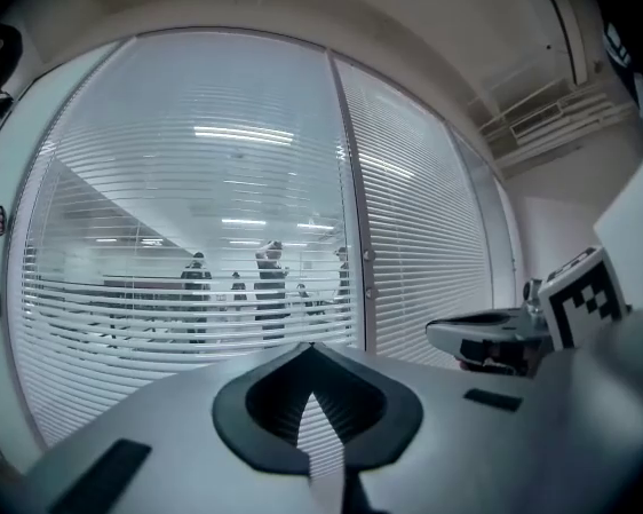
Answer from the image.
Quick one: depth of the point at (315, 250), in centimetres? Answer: The depth is 41.5 centimetres.
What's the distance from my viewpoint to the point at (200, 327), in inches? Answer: Estimated at 11.3 inches.
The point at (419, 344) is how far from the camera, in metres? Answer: About 0.506 metres.
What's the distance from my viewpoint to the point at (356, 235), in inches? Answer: About 18.3 inches.
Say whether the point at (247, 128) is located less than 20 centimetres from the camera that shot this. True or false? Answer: false
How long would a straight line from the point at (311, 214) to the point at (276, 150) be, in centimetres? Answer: They're about 19.9 centimetres apart.
